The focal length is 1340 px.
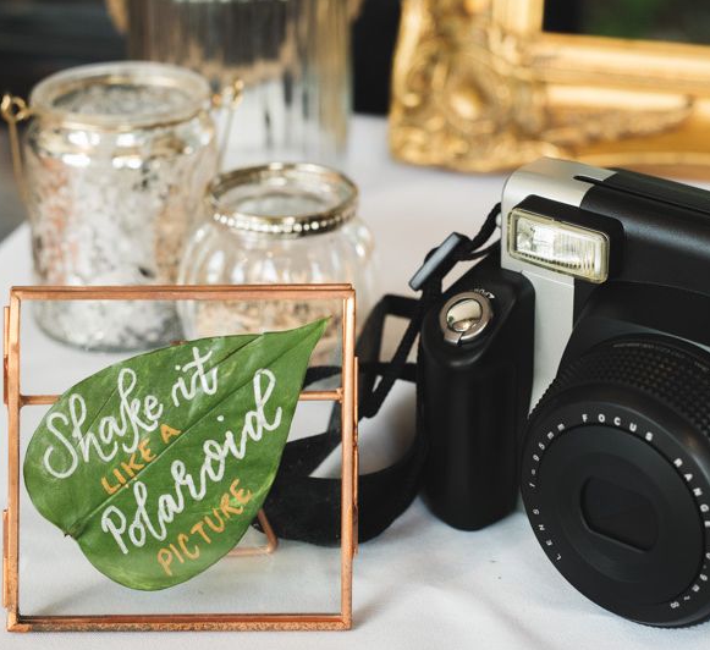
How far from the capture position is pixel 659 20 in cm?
94

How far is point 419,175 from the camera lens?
0.96 meters

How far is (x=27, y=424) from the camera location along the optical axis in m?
0.52

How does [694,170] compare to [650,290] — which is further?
[694,170]

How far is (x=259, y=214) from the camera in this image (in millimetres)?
664

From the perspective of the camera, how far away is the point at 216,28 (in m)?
0.89

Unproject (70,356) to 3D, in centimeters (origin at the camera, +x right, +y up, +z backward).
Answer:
(-12, -1, -58)

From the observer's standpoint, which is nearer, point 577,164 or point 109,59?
point 577,164

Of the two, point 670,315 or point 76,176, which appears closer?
point 670,315

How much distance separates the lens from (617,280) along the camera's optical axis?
1.76 ft

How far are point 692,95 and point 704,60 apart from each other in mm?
26

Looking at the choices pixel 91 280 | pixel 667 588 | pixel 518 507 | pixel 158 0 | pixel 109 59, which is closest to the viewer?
pixel 667 588

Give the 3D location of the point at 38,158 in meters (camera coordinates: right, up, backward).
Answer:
(-0.17, 0.09, -0.72)

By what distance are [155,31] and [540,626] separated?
524 mm

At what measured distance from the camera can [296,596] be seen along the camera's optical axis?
546 millimetres

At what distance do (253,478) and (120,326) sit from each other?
220 millimetres

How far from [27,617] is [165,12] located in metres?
0.49

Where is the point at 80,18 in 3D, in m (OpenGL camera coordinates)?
(-0.33, 0.37, -1.60)

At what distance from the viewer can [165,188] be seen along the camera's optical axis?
2.35ft

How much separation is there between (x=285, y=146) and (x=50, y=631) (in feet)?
1.57

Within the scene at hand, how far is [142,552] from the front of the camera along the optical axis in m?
0.52

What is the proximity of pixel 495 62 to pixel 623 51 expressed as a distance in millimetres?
88

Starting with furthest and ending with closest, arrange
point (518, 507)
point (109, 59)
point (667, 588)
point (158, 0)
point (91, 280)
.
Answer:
point (109, 59)
point (158, 0)
point (91, 280)
point (518, 507)
point (667, 588)
